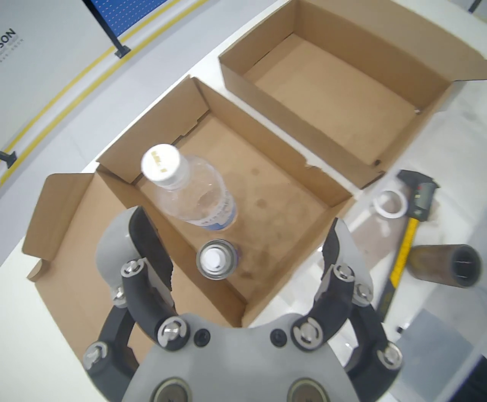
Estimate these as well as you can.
- Say the depth of the small spray can. Give it in cm. Roughly is fine.
- 18 centimeters
- To pick up the small spray can, how wide is it across, in cm? Roughly is fine.
- 5 centimeters
